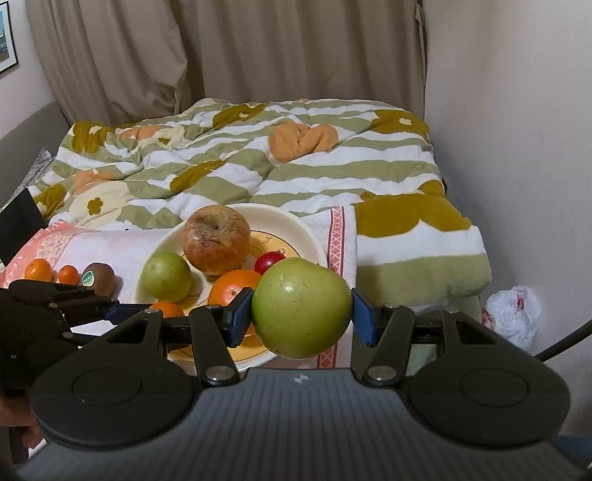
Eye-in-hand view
the green apple at (301,307) further than 6.2cm from cam Yes.
Find the depth of the point at (440,50). [centimetres] Roughly is fine. About 77cm.
the depth at the point at (280,43)? [centimetres] Roughly is fine. About 109cm.
Please give distance of the point at (395,59) from the green apple at (301,307). [centimetres] Roughly is fine. About 135cm.
Distance from the point at (477,263) to the point at (223,33)? [centimetres] Roughly is fine. About 135cm.
How far apart are the point at (306,68) and the point at (280,43) in real space, point to point? [centimetres] Roughly is fine. About 18cm.
how far apart the point at (169,274) and the point at (440,50)
[centimetres] Roughly is fine. About 110cm.
